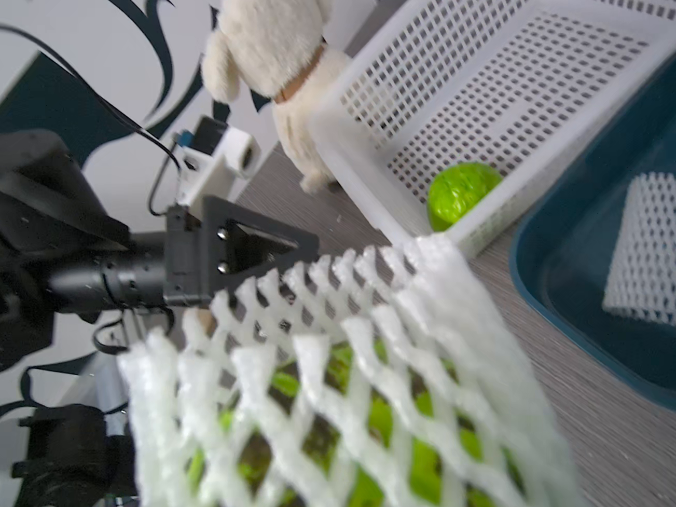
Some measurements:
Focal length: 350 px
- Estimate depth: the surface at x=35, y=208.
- Approx. 8.7 inches.
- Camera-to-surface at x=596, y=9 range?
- Approx. 13.6 inches.
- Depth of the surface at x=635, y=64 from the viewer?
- Approx. 8.0 inches.
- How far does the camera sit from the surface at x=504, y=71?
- Approx. 15.6 inches.
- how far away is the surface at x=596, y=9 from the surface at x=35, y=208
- Approx. 20.1 inches.
